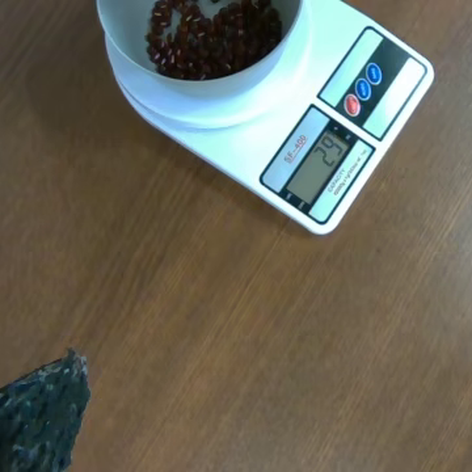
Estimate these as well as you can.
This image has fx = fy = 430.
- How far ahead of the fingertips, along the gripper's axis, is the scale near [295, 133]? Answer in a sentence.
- The scale near [295, 133] lies ahead of the gripper tips, along the gripper axis, by 0.227 metres.
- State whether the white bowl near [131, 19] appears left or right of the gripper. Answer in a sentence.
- To line up with the white bowl near [131, 19], the gripper must shift left.
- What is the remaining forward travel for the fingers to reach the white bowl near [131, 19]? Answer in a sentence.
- To be level with the white bowl near [131, 19], the gripper must still advance 0.234 metres.
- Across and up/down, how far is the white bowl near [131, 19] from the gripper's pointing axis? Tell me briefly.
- Go 0.102 metres left and 0.078 metres up.
